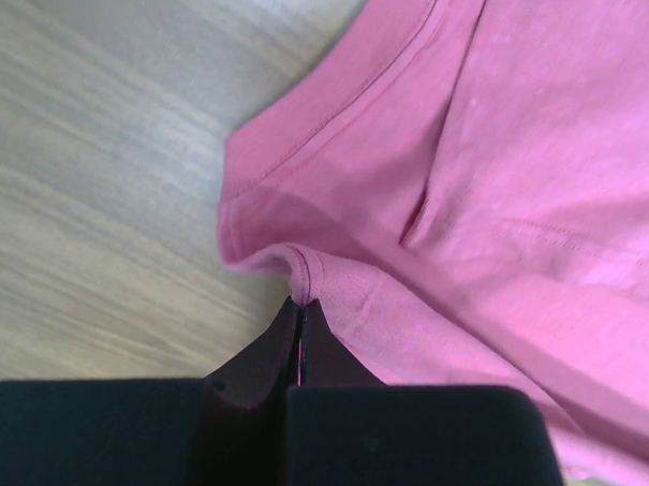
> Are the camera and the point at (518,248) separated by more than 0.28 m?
No
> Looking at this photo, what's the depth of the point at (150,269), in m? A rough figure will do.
0.21
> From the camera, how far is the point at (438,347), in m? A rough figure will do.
0.20
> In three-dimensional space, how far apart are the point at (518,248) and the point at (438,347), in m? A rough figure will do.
0.06
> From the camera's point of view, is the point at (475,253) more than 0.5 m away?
No
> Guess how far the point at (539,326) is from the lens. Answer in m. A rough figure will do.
0.23
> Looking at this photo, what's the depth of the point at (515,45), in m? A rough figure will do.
0.17
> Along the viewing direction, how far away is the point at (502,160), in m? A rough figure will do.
0.18
